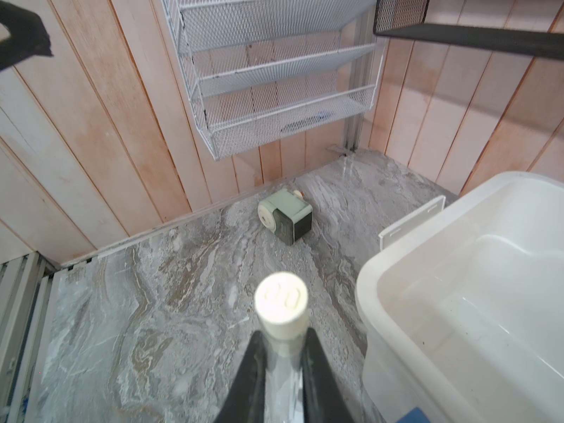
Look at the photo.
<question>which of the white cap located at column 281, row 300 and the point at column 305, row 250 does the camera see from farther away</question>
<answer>point at column 305, row 250</answer>
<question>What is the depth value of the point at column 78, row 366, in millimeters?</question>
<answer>298</answer>
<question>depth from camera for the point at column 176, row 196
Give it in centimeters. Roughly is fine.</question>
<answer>52</answer>
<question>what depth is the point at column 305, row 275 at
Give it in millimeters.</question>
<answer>366</answer>
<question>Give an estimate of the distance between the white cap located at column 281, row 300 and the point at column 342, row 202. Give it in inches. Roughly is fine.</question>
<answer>17</answer>
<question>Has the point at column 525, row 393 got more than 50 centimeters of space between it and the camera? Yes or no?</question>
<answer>No</answer>
